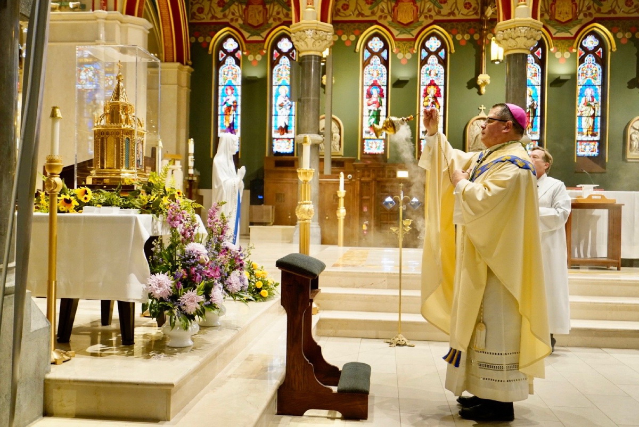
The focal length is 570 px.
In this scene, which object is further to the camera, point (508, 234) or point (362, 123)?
point (362, 123)

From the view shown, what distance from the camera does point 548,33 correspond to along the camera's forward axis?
48.1 feet

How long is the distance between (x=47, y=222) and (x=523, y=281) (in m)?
2.89

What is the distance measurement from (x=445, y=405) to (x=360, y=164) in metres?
10.6

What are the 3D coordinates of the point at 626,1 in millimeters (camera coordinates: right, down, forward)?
(7735, -5347, 14469)

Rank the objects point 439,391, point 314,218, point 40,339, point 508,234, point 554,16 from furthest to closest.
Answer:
point 554,16 > point 314,218 > point 439,391 > point 508,234 > point 40,339

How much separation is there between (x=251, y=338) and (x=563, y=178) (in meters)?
12.3

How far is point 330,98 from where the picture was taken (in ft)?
31.5

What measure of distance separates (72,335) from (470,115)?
12712 millimetres

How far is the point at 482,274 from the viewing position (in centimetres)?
342

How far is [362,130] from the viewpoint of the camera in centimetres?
1501

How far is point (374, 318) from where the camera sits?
19.1ft

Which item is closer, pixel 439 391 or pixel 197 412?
pixel 197 412

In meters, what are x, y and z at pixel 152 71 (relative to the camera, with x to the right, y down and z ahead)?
(-1.67, -1.41, 5.71)

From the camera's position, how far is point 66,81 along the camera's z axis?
368 inches

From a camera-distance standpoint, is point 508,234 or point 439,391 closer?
point 508,234

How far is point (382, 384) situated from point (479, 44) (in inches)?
492

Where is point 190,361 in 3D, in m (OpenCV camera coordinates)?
(-0.71, 0.82, 3.17)

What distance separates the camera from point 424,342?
5.66 m

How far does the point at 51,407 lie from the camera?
2.88 m

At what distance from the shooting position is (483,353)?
3.37 meters

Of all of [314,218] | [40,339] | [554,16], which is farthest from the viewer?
[554,16]

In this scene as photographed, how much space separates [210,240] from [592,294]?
4.60 m
